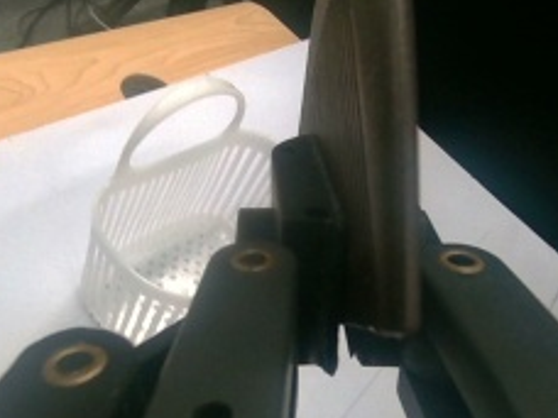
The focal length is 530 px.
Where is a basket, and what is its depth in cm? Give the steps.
Pixel: (170, 201)
Opposite edges: (91, 312), (244, 109)
Size in pixels = sqrt((244 - 91)^2 + (312 - 109)^2) = 254 px
Physical size ≈ 14.7 cm
Depth = focal length * physical size / size in pixels = 530 * 14.7 / 254 = 30.7 cm
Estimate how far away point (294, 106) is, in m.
0.53
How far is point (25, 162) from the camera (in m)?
0.36
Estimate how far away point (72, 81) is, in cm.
45.0
